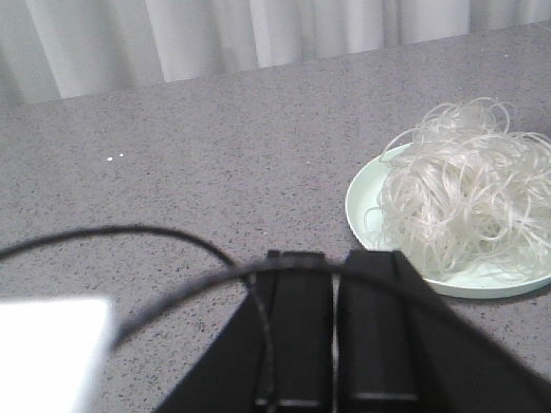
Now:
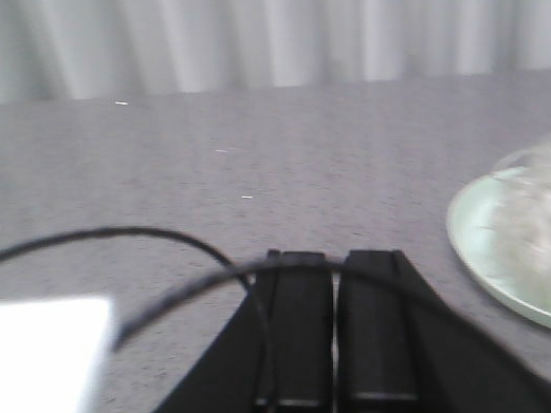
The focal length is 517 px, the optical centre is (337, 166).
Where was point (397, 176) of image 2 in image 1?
[296, 163]
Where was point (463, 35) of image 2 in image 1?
[351, 13]
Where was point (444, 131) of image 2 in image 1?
[340, 112]
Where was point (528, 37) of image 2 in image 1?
[412, 11]
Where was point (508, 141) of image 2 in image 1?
[399, 115]
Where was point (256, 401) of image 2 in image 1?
on the gripper
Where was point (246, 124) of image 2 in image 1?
[139, 123]
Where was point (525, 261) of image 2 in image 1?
[412, 234]
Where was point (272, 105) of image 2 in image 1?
[165, 100]
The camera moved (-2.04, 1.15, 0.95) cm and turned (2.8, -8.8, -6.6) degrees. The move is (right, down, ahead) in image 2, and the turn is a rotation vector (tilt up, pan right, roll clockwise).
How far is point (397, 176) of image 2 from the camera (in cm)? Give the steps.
Same point in image 1: (296, 163)
Lens distortion: small
With the camera's turn undone = (296, 163) rotated by (-2.8, 8.8, 6.6) degrees = (375, 188)
Shift in x = 375 - 397 = -22 px
Pixels from centre = 375 - 337 = 38 px
Depth = (focal length · move right - pixels from centre · move ahead) / shift = (517 · (-2.04) - 38 · 0.95) / (-22) = (-1054.68 - 36.1) / (-22) = -1090.78 / (-22) = 49.6 cm
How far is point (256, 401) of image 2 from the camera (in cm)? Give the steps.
Same point in image 1: it moves with the camera, so can't triangulate
Depth ≈ 7.0 cm
